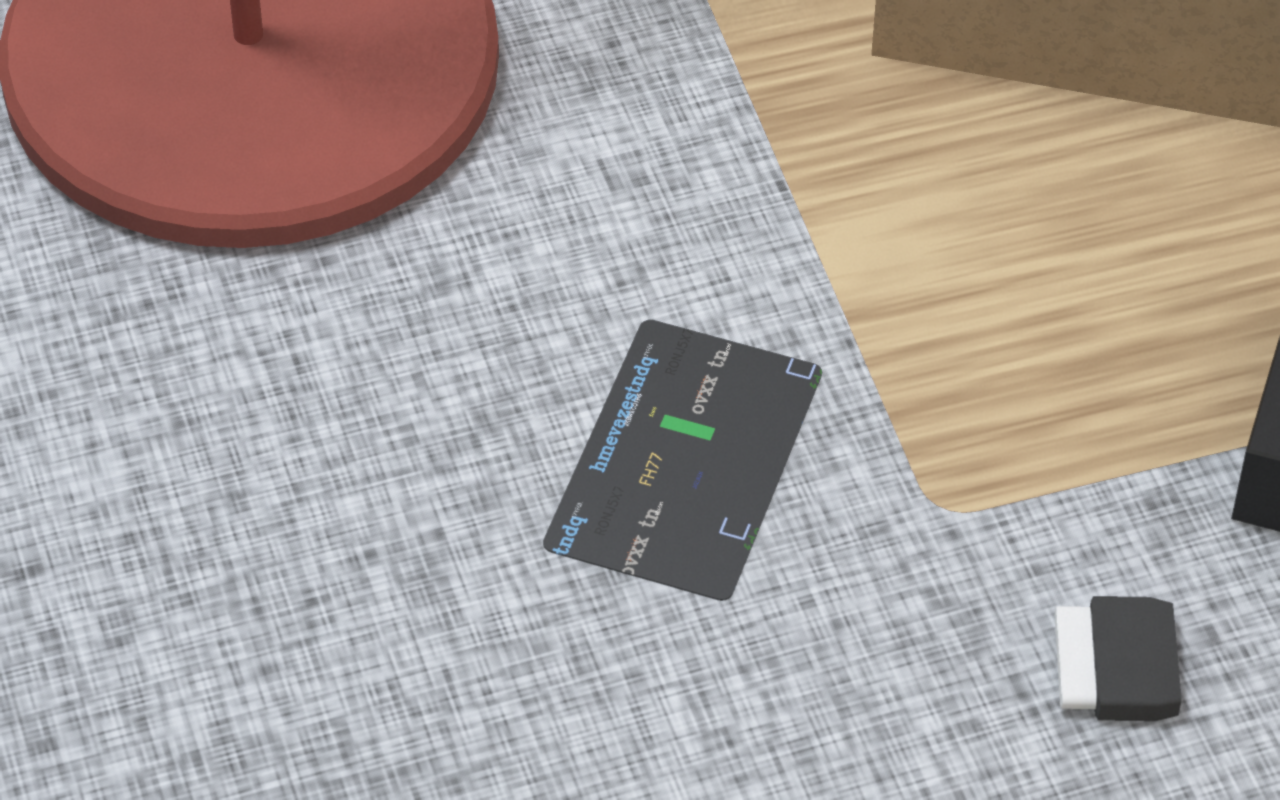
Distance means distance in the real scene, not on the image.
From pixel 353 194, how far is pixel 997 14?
0.646 feet

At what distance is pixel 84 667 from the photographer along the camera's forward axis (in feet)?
3.32

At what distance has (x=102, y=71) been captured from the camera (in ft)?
3.70

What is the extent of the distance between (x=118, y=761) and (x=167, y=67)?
0.23 m

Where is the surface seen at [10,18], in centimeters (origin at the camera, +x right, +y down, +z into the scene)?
(-18.7, -11.4, 114.2)

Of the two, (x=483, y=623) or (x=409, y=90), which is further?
(x=409, y=90)

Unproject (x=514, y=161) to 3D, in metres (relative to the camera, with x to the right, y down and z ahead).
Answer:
(-0.037, -0.070, 1.125)

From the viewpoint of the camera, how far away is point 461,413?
1.07 metres

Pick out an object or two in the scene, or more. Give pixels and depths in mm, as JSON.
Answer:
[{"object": "card", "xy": [684, 460], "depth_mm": 1056}]

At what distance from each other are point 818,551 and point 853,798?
79mm

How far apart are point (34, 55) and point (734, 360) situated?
23.0 centimetres

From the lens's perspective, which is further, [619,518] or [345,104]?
[345,104]

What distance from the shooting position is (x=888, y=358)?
3.542ft

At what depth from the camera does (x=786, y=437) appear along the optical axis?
1.06 metres

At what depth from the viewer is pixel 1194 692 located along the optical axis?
101.0cm

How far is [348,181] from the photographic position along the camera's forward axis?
110.1 centimetres

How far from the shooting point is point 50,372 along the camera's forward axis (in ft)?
3.53
